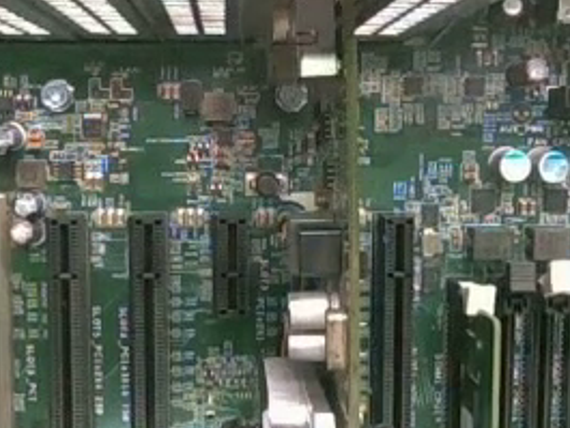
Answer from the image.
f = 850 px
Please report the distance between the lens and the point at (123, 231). about 214 millimetres
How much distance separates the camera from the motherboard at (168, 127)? about 213 millimetres
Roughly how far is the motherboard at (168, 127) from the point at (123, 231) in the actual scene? about 29 millimetres
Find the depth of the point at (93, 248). about 214 millimetres
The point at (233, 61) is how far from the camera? about 212 millimetres
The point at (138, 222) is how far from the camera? about 210 millimetres
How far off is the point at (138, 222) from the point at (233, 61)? about 47 millimetres
